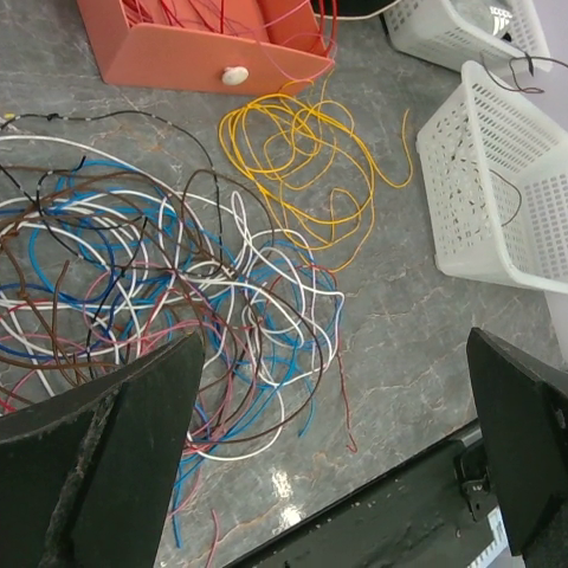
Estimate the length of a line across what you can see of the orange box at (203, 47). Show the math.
Physical span: about 19.1 cm
Edges: (92, 47), (324, 47)
Apparent span = 324 - 92 = 232 px
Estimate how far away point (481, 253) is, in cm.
48.8
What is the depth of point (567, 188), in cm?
73.3
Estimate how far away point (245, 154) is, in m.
0.398
